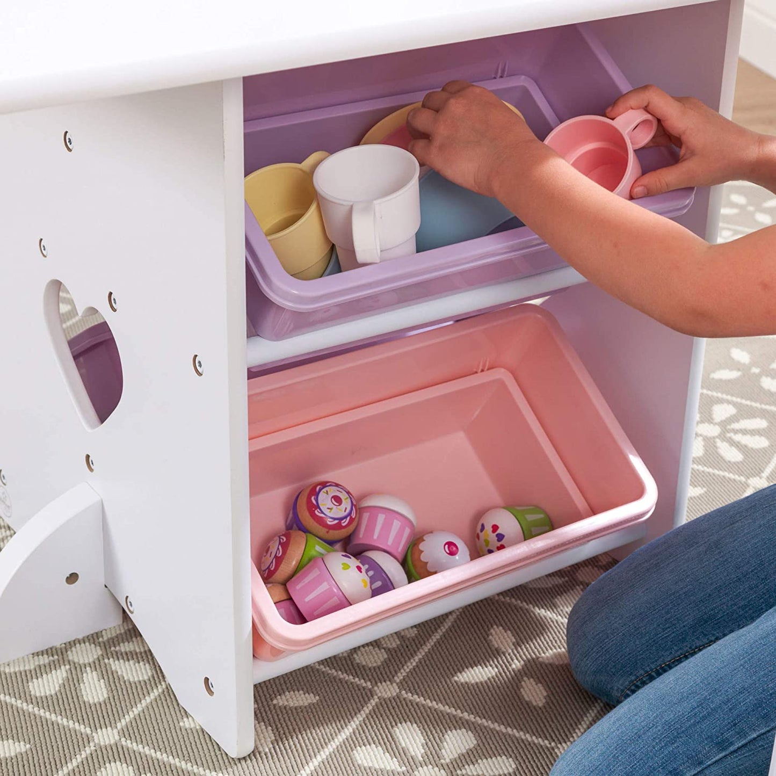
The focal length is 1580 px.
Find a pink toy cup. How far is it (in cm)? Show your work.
Pixel: (605, 146)
Endpoints: (544, 141), (645, 144)
Apparent size = √((645 − 544)² + (144 − 141)²) = 101 px
True size ≈ 6.8 cm
Distance = focal length × true size / apparent size = 1580 × 6.8 / 101 = 106.4 cm
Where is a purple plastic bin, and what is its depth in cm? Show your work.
Pixel: (364, 103)
Endpoints: (247, 252), (613, 63)
Apparent size = √((613 − 247)² + (252 − 63)²) = 412 px
True size ≈ 28.0 cm
Distance = focal length × true size / apparent size = 1580 × 28.0 / 412 = 107.4 cm
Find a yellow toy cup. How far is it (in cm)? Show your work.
Pixel: (292, 216)
Endpoints: (275, 165), (310, 279)
Apparent size = √((310 − 275)² + (279 − 165)²) = 119 px
True size ≈ 7.9 cm
Distance = focal length × true size / apparent size = 1580 × 7.9 / 119 = 104.9 cm
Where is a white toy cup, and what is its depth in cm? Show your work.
Pixel: (370, 202)
Endpoints: (364, 145), (375, 263)
Apparent size = √((375 − 364)² + (263 − 145)²) = 119 px
True size ≈ 7.4 cm
Distance = focal length × true size / apparent size = 1580 × 7.4 / 119 = 98.3 cm
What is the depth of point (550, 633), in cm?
123.4
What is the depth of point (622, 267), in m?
0.938
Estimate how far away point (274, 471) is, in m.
1.241
